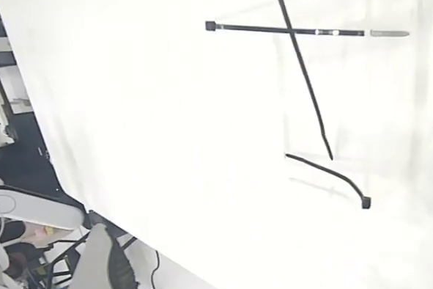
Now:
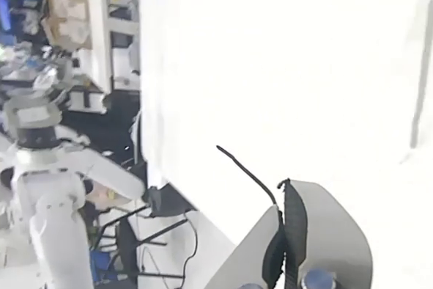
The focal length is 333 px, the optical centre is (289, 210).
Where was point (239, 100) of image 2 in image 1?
[141, 120]
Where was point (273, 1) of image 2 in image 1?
[141, 6]
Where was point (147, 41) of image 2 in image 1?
[23, 64]
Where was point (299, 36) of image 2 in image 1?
[179, 43]
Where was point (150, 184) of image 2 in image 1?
[88, 207]
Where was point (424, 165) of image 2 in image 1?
[338, 166]
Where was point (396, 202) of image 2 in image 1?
[321, 207]
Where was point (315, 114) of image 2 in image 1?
[220, 125]
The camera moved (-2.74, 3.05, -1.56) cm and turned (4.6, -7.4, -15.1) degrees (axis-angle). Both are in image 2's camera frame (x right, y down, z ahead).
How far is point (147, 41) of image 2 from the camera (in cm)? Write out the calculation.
Same point in image 1: (23, 64)
Lens distortion: too large to triangulate
Depth ≈ 66.0 cm
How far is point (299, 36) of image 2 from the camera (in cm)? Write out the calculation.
Same point in image 1: (179, 43)
Lens distortion: small
With the camera's turn undone = (179, 43) rotated by (-4.6, 7.4, 15.1) degrees = (268, 63)
Disparity in x = 268 - 299 = -31 px
Pixels from centre = 268 - 289 = -21 px
Depth = (focal length * move right - pixels from centre * move ahead) / disparity = (333 * (-2.74) - (-21) * (-1.56)) / (-31) = (-912.42 - 32.76) / (-31) = -945.18 / (-31) = 30.5 cm
